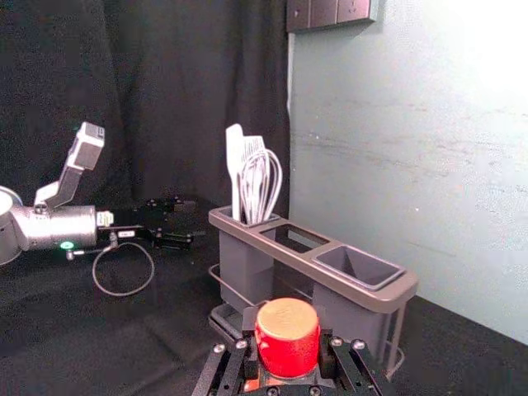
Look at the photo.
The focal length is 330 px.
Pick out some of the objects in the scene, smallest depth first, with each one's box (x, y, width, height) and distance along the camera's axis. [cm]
- gray utensil holder: [209, 207, 208, 169], 24.3 cm
- white whisk: [240, 149, 42, 75], 38.7 cm
- white spatula: [226, 124, 18, 97], 40.0 cm
- black curtain: [0, 0, 290, 215], 84.7 cm

